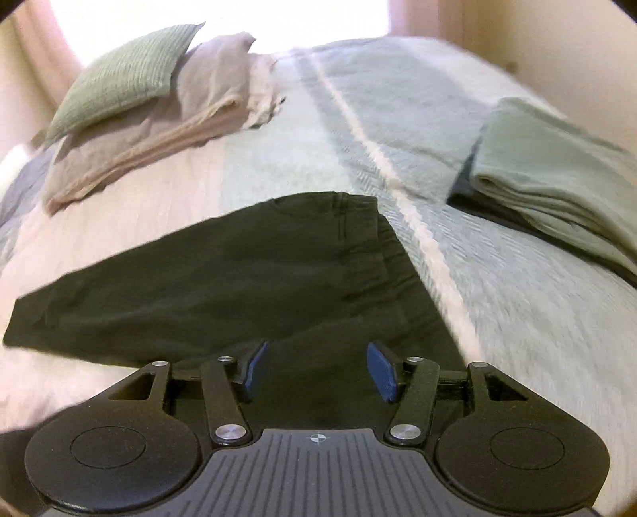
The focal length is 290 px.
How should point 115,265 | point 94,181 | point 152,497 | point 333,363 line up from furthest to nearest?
point 94,181, point 115,265, point 333,363, point 152,497

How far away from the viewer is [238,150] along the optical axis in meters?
0.561

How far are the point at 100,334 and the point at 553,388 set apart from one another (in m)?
0.580

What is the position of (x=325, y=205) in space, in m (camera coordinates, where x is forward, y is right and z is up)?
(0.384, 0.015, 0.094)

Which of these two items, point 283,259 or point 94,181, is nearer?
point 283,259

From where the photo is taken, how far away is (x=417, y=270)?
33.1cm

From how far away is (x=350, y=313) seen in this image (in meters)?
0.302

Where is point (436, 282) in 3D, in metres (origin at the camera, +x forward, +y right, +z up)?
(0.319, 0.137, -0.005)

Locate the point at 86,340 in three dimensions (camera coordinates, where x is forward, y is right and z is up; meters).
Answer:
(0.361, -0.354, -0.097)

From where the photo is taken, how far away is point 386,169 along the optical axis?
0.444 m

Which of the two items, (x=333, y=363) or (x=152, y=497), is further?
(x=333, y=363)

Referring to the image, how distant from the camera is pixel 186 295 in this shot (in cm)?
35.8

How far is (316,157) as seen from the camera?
0.493m

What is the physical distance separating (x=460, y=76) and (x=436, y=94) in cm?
19.5

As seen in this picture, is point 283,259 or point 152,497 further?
point 283,259

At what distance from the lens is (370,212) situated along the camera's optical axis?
0.367 metres

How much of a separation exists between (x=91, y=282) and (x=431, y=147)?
2.138 feet

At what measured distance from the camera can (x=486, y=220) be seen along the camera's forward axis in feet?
1.159

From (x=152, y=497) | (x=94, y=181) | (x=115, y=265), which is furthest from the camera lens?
(x=94, y=181)

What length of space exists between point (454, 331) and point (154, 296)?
1.238ft

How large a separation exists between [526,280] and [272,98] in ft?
2.057

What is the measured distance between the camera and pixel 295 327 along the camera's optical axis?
0.992 feet

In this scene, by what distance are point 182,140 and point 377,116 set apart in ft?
1.462
